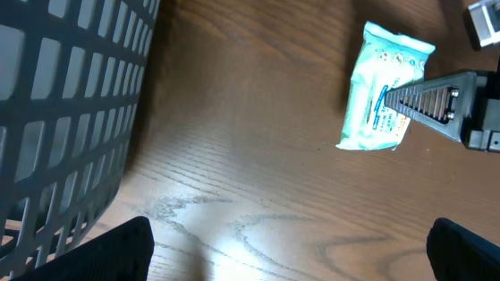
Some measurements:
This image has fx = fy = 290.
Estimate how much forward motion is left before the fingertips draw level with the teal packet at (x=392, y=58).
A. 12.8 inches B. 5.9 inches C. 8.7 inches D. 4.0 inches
C. 8.7 inches

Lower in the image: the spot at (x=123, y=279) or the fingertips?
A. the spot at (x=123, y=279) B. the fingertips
A. the spot at (x=123, y=279)

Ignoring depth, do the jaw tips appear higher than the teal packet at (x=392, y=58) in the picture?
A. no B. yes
A. no

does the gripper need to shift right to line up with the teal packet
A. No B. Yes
B. Yes

